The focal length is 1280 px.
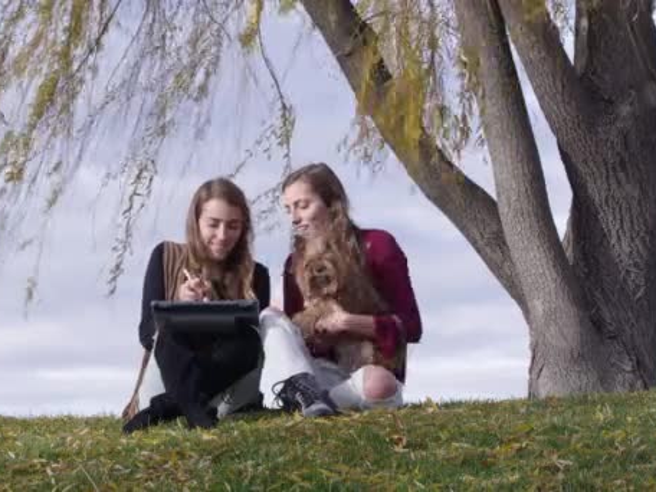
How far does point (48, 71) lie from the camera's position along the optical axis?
940 centimetres

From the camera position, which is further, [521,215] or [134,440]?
[521,215]

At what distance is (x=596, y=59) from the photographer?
9.91m

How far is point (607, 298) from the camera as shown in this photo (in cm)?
949

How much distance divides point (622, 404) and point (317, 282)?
217 cm

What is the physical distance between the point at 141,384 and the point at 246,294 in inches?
29.6

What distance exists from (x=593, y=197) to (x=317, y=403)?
14.0 ft

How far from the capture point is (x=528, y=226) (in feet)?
29.8

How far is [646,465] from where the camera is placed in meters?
5.38

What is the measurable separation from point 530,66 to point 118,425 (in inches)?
161

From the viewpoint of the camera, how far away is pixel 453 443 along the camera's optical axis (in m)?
5.58

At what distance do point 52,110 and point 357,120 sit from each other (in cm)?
227

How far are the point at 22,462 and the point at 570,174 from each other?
5.63m

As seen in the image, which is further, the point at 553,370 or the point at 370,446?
the point at 553,370

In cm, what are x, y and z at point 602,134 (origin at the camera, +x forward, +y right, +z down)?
(962, 206, -84)

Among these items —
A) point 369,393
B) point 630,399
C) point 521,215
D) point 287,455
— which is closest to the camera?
point 287,455

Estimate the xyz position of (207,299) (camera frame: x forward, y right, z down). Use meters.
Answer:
(6.31, -0.60, 0.27)

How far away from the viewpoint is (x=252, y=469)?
499cm

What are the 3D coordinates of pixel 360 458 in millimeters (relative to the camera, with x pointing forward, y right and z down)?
(5289, 134, 879)

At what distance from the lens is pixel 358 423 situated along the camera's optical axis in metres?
5.80

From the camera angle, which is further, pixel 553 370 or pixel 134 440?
pixel 553 370

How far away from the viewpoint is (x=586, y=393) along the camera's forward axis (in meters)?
8.68

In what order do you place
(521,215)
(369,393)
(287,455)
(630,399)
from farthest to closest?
(521,215) > (630,399) > (369,393) > (287,455)
